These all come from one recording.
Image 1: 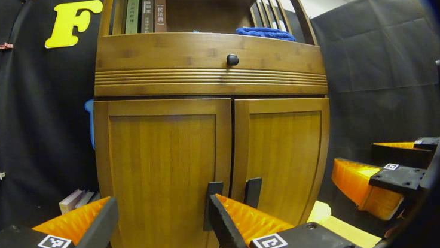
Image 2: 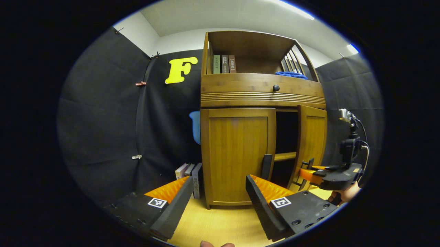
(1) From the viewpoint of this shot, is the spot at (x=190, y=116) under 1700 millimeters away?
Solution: Yes
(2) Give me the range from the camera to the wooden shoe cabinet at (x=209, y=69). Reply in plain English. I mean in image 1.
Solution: I'd estimate 368 millimeters.
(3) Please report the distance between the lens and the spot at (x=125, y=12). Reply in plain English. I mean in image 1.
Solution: Around 497 millimeters.
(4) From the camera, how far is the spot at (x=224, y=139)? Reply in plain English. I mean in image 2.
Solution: Its depth is about 393 millimeters.
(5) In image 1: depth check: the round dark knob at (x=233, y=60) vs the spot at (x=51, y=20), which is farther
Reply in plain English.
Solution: That would be the spot at (x=51, y=20).
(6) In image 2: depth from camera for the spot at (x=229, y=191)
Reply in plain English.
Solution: The depth is 406 millimeters.
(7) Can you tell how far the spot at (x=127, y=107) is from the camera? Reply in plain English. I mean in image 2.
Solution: It's roughly 652 millimeters from the lens.
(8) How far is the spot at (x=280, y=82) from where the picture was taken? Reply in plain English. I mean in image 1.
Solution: About 405 millimeters.
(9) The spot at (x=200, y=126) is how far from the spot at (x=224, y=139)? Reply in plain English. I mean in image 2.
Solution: Somewhere around 101 millimeters.
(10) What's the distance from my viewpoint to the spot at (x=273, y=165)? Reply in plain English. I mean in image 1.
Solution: Estimated at 426 millimeters.
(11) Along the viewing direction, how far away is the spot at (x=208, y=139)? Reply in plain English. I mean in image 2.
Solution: 392 millimeters from the camera.
